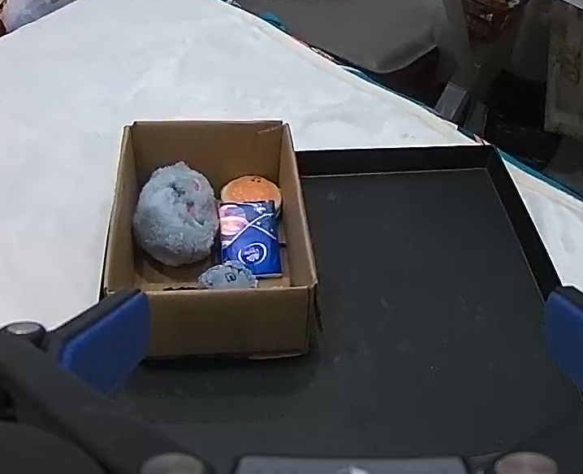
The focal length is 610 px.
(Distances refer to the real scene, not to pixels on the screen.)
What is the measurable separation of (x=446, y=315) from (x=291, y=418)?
172 mm

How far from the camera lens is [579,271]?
0.565 meters

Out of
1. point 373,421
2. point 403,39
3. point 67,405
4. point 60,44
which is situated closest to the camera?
point 67,405

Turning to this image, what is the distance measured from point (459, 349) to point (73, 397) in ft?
1.564

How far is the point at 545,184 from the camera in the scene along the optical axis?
64.5 centimetres

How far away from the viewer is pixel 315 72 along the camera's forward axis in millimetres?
764

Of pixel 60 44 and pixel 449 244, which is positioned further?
pixel 60 44

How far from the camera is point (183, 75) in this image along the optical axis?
76.8cm

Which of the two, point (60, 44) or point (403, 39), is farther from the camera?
point (403, 39)

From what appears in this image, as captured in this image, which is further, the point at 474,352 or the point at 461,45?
the point at 461,45

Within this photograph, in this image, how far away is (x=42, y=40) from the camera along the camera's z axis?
0.822 metres

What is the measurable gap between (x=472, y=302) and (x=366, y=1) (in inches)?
25.11

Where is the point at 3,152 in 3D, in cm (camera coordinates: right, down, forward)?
(-34.7, -9.0, 66.4)

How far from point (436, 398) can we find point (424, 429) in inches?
1.23

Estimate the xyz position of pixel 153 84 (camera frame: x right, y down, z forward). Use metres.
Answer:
(-0.183, -0.194, 0.757)

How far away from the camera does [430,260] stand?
1.903ft

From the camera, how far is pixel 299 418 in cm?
47.0

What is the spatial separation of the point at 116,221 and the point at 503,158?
17.46 inches

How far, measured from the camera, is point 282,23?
0.913m

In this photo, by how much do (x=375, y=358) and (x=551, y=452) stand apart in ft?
1.489

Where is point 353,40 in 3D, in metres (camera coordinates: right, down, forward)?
(0.093, -0.298, 0.884)

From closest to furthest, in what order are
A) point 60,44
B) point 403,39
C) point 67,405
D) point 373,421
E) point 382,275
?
point 67,405
point 373,421
point 382,275
point 60,44
point 403,39

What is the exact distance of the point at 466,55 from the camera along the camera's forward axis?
3.035ft
